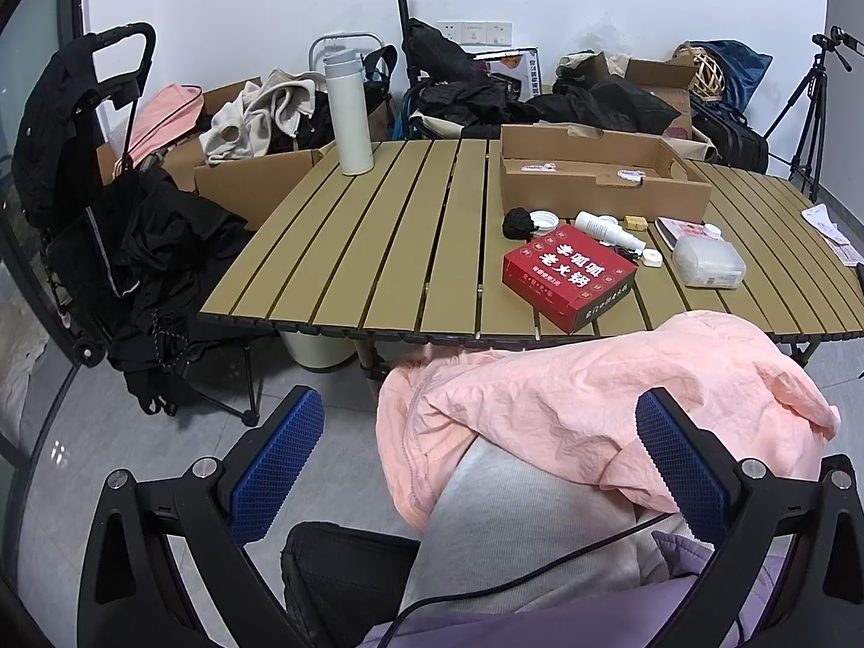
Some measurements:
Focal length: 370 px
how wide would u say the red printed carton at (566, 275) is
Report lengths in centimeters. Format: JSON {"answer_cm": 10.8}
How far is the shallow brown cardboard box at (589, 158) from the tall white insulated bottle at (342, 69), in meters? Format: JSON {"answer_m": 0.459}
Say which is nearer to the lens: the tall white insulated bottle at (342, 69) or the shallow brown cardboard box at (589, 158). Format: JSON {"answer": "tall white insulated bottle"}
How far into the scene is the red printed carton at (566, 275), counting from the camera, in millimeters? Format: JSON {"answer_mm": 363}
